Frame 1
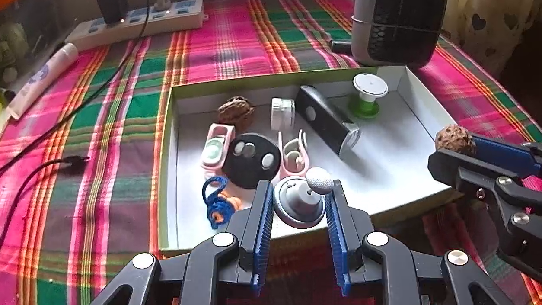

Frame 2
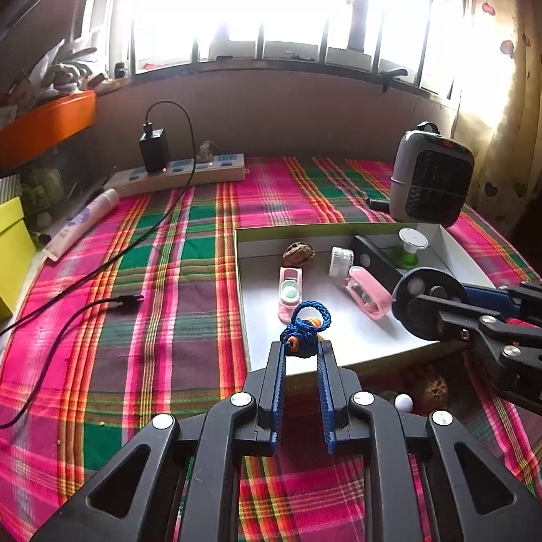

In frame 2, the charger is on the left.
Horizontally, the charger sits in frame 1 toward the left.
